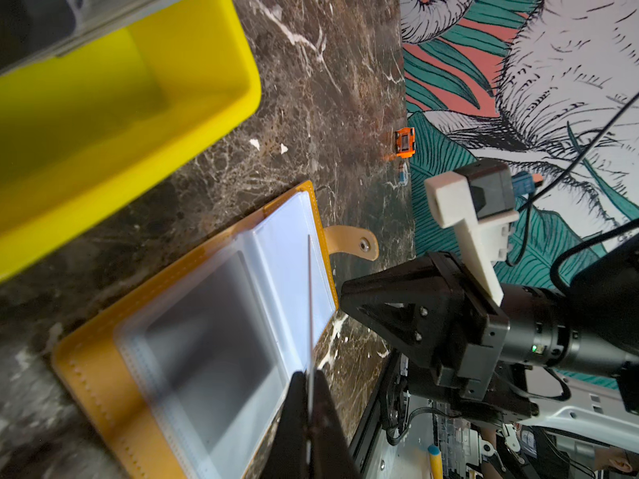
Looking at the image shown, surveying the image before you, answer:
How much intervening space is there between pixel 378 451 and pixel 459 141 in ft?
1.85

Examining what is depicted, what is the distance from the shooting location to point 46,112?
0.07 m

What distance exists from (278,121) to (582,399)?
42.8 centimetres

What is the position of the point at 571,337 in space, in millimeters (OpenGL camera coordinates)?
(173, -63, -196)

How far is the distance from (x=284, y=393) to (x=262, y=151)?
13.3cm

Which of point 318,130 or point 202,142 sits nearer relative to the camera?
point 202,142

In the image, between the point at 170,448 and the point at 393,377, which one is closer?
the point at 170,448

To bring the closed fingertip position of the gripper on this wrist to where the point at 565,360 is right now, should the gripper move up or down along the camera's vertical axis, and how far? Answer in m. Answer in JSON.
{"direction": "down", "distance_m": 0.032}

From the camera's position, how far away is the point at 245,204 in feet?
0.47

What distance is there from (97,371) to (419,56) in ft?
2.40

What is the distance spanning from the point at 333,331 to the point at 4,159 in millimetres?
217

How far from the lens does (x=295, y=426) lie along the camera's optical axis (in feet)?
0.23

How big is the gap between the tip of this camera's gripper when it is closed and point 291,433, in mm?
28

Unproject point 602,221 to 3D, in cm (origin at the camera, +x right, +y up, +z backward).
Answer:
(52.5, 3.2, -52.6)

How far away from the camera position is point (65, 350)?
7.1cm

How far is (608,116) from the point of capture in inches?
19.34

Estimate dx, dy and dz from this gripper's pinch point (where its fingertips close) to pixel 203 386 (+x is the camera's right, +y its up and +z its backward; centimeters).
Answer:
(-4.2, -0.7, -1.3)

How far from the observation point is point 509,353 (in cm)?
20.4

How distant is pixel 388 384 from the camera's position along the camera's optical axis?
35.1 cm

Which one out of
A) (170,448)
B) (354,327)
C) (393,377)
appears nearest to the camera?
(170,448)

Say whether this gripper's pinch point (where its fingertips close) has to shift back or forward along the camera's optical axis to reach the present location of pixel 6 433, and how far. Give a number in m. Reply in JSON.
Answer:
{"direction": "back", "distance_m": 0.029}

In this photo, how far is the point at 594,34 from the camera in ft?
1.57

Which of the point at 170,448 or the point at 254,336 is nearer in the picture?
the point at 170,448

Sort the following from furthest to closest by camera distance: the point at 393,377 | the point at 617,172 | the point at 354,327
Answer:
1. the point at 617,172
2. the point at 393,377
3. the point at 354,327

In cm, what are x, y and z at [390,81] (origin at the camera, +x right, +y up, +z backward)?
(11.6, 24.5, -44.2)

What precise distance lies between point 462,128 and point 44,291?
2.267ft

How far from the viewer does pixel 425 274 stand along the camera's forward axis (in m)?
0.23
